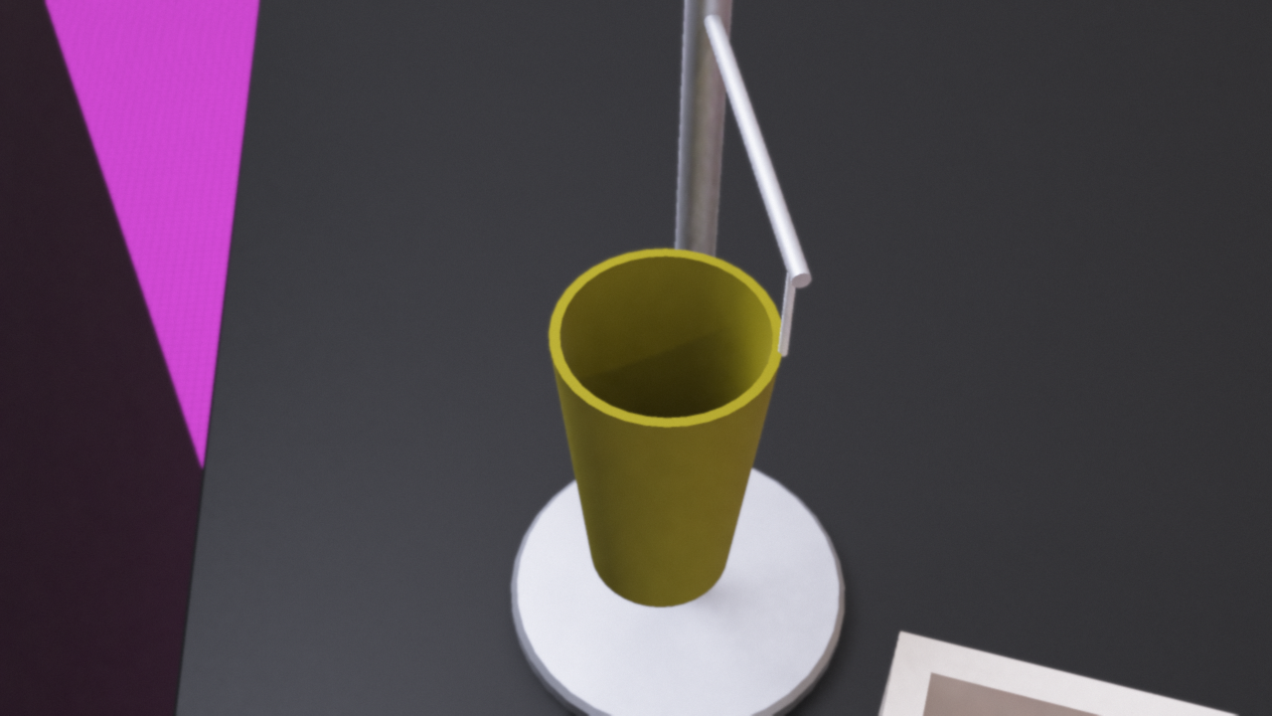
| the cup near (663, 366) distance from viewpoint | 0.503 metres |
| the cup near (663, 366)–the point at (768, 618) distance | 0.260 metres |
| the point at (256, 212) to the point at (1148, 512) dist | 0.504 metres |
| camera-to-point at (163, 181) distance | 2.241 metres |
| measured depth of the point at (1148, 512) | 0.786 metres |
